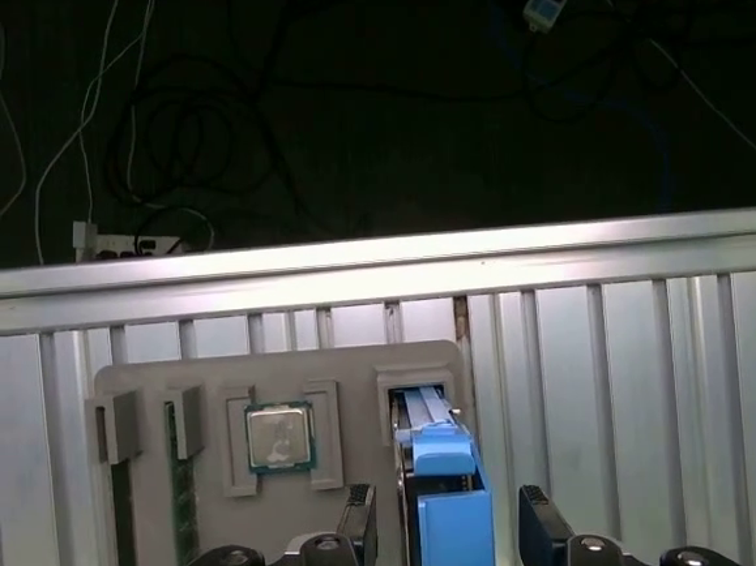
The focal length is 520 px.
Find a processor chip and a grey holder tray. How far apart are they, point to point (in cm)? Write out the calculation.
Processor chip: at (278, 437), depth ~ 27.9 cm
Grey holder tray: at (195, 377), depth ~ 28.8 cm
Difference across the image ~ 5.8 cm
Depth difference = 28.8 - 27.9 = 0.9 cm
Straight-line distance = sqrt(difference across the image**2 + depth difference**2) = sqrt(5.8**2 + 0.9**2) = 5.9 cm
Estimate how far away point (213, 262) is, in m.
0.30
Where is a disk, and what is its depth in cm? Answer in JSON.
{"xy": [451, 534], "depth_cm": 14.2}
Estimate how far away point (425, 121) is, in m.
1.12
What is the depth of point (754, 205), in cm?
116.1
